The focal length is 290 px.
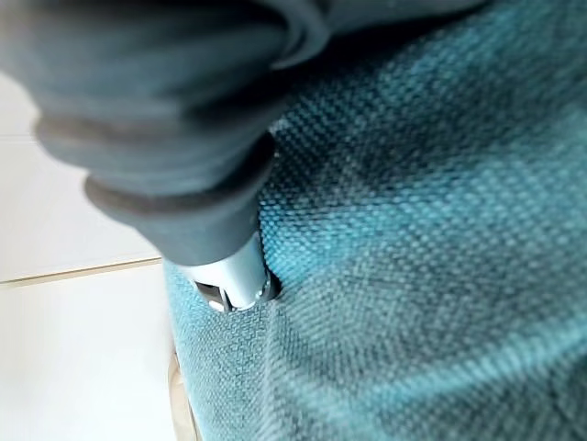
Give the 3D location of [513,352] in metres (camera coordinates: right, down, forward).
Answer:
(0.048, 0.024, 0.059)

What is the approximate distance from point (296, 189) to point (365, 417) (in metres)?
0.06

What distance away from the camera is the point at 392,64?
6.5cm

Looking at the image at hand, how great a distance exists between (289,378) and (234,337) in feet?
0.10

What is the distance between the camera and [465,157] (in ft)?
0.21

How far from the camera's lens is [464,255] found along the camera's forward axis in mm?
70

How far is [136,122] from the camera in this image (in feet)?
0.16

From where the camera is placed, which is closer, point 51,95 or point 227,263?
point 51,95

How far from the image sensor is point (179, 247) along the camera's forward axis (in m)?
0.07

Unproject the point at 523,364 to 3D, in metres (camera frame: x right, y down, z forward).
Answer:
(0.048, 0.026, 0.058)

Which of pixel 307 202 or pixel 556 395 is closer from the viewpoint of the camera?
pixel 556 395

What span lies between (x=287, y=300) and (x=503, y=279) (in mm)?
56

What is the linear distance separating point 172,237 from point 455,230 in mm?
67

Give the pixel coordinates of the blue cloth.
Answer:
[414, 231]

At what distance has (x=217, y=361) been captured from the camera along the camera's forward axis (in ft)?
0.39

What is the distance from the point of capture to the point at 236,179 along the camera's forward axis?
0.203ft

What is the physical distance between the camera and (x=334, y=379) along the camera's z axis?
0.08 metres
